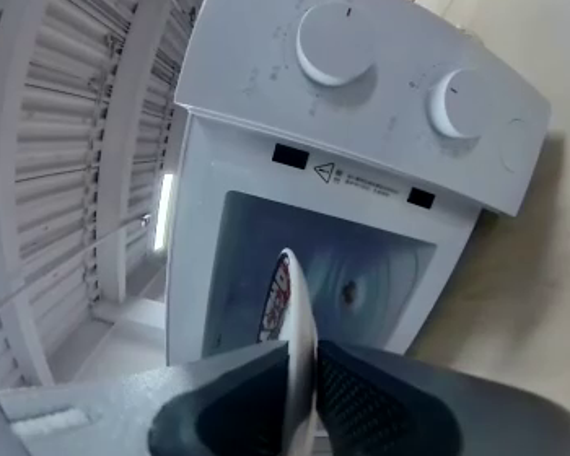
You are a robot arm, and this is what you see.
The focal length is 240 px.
Find the microwave. Give the pixel, then the depth in metres.
(354,90), 0.11 m
